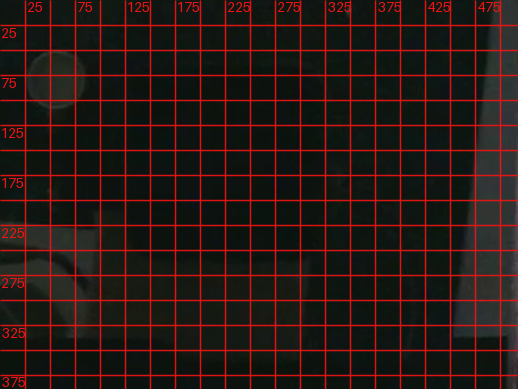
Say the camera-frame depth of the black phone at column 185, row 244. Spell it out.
nine centimetres
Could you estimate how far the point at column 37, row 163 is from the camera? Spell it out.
nine centimetres
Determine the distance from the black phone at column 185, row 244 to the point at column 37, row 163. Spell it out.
two centimetres
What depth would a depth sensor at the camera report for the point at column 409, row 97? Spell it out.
ten centimetres
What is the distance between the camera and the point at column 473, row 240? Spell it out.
ten centimetres
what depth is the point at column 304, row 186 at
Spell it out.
nine centimetres
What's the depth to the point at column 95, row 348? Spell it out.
nine centimetres
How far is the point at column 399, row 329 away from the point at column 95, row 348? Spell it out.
four centimetres
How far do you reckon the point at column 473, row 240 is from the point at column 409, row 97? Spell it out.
two centimetres
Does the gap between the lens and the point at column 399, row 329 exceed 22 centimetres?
no
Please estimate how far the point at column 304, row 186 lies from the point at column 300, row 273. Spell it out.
one centimetre
